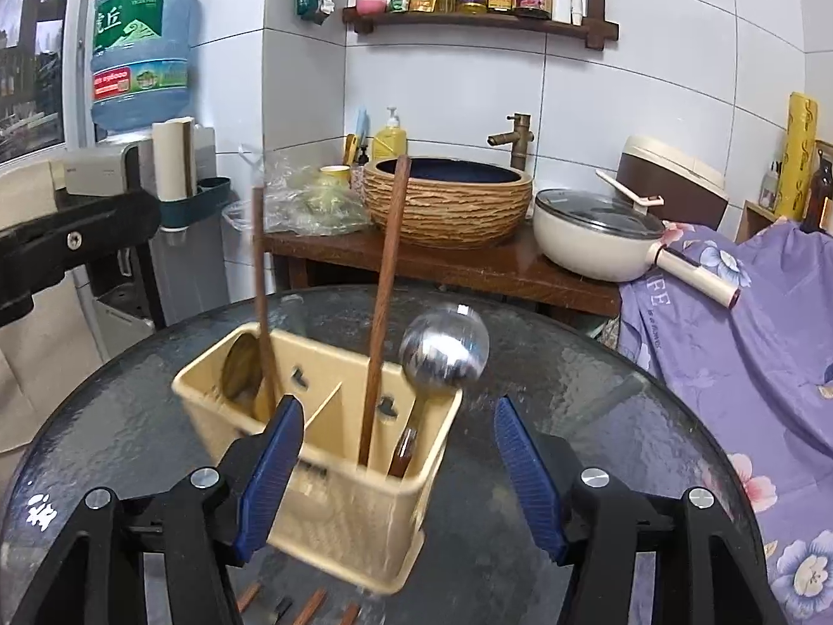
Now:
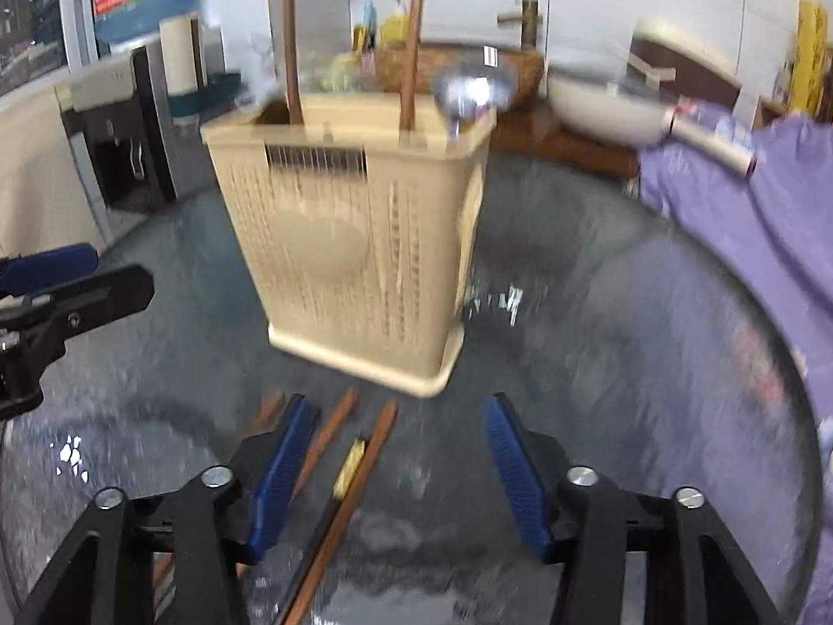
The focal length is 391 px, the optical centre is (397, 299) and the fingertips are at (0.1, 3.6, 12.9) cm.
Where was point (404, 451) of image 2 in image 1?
out of view
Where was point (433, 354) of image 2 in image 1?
[394, 561]
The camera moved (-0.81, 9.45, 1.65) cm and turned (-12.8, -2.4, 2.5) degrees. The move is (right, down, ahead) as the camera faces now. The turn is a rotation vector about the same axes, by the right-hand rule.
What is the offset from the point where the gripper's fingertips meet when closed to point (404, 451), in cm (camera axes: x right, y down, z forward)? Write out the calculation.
In image 1: out of view, so can't triangulate
Estimated depth ≈ 21.3 cm
Right of the camera ≈ 0.4 cm
Down from the camera ≈ 8.7 cm
Offset = (right, down, depth) − fingertips = (0.4, 8.7, 21.3) − (0.1, 3.6, 12.9) = (0.3, 5.1, 8.4) cm
Is that point where the fingertips would close? no
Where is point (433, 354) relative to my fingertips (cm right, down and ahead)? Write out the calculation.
In image 1: (394, 561)
Lens distortion: too large to triangulate
Estimated depth ≈ 22.2 cm
Right of the camera = (x − centre x) × depth / focal length = (433 − 397) × 22.2 / 391 = 2.0 cm
Down from the camera = (y − centre y) × depth / focal length = (354 − 299) × 22.2 / 391 = 3.1 cm
Offset = (right, down, depth) − fingertips = (2.0, 3.1, 22.2) − (0.1, 3.6, 12.9) = (1.9, -0.5, 9.3) cm
Is that point where the fingertips would close? no
